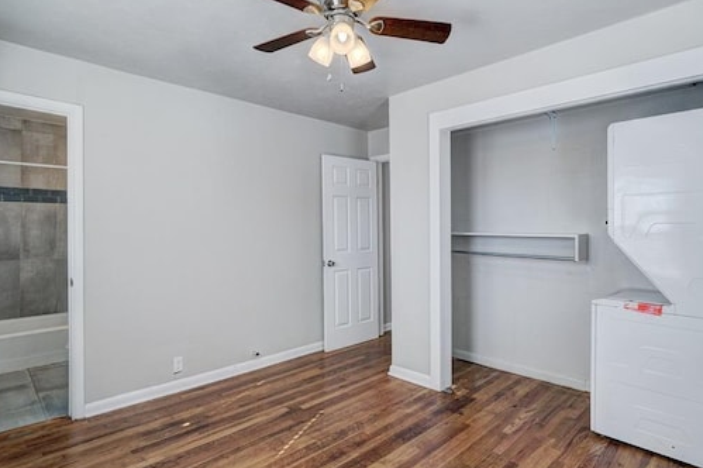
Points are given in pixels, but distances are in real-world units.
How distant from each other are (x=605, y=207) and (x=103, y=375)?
401cm

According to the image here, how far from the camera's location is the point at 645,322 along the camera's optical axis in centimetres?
236

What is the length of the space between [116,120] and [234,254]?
1.42m

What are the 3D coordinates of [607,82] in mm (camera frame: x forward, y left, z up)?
(2466, -1541, 907)

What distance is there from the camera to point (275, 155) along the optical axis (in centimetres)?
423

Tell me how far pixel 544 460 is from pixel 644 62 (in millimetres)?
2337

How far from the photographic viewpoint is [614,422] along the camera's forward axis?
2.51m

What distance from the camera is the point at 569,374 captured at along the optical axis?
3398mm

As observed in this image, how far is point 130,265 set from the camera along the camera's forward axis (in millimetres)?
3303

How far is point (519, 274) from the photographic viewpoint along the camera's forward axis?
3.74 metres

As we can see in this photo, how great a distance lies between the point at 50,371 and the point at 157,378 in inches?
61.1

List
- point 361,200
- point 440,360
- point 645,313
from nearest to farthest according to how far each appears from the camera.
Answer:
point 645,313
point 440,360
point 361,200

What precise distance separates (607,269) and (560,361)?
2.87 ft

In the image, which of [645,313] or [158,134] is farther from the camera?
[158,134]

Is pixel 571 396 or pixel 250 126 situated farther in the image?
pixel 250 126

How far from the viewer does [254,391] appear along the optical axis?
3509 millimetres

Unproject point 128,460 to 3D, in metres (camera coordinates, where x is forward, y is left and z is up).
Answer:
(2.51, 1.30, -1.33)

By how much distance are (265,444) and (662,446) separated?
7.67 ft

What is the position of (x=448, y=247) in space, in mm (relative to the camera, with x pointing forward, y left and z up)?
(3482, -819, -114)

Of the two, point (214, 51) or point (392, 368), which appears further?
point (392, 368)

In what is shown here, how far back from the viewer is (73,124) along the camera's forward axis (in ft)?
10.0

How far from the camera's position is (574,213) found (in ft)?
11.1

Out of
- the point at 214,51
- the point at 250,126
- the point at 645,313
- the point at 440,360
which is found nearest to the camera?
the point at 645,313
